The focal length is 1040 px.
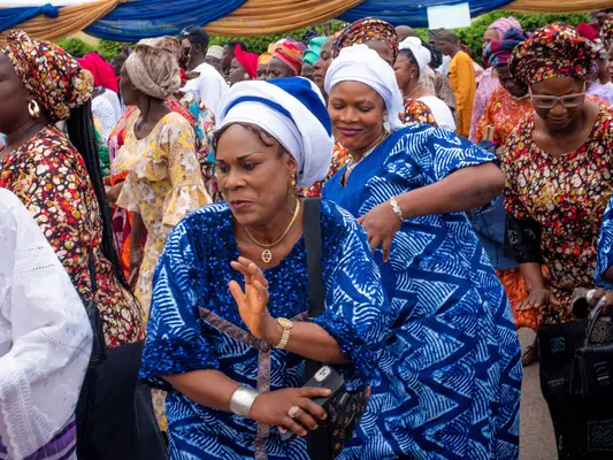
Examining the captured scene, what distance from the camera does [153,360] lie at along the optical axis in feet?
9.48

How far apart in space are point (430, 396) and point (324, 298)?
1.32m

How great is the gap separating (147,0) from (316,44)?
817 centimetres

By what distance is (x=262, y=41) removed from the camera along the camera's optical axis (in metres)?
22.5

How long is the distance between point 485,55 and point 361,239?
6235 millimetres

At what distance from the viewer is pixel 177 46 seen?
7583 millimetres

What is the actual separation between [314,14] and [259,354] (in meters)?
14.4

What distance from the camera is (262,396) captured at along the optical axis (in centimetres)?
280

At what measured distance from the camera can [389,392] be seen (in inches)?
165

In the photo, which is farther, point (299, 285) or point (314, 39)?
point (314, 39)

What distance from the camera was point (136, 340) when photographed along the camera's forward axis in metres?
4.45

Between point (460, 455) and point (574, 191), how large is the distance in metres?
1.52

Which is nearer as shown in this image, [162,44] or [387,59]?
[387,59]

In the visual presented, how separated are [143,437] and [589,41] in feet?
9.42

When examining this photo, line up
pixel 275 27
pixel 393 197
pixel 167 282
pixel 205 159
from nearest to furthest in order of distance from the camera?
pixel 167 282 < pixel 393 197 < pixel 205 159 < pixel 275 27

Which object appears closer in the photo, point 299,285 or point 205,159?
point 299,285

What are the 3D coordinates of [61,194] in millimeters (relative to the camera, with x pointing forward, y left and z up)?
(4169, 976, 140)

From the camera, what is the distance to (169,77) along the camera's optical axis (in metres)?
6.61

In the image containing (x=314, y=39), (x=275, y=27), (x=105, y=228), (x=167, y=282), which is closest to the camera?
(x=167, y=282)

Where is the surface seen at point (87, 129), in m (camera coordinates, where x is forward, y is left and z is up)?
(4.92, 1.03, 0.47)

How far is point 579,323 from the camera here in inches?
188

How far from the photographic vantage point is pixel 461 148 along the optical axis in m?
4.16

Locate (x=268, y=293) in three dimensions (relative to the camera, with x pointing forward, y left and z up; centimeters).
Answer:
(286, 10, -17)
